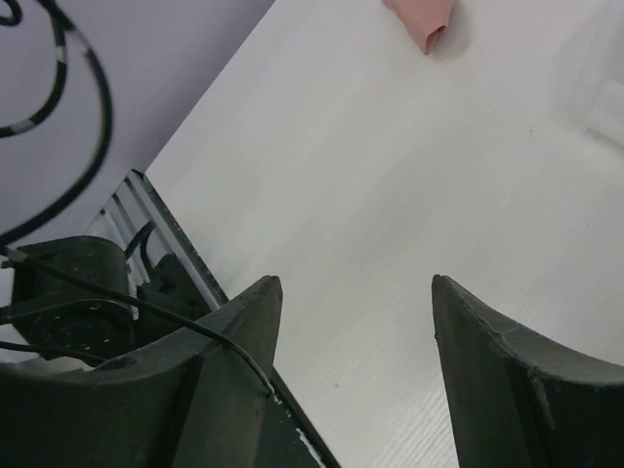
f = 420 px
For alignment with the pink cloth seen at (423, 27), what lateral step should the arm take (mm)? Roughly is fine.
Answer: right by 54 mm
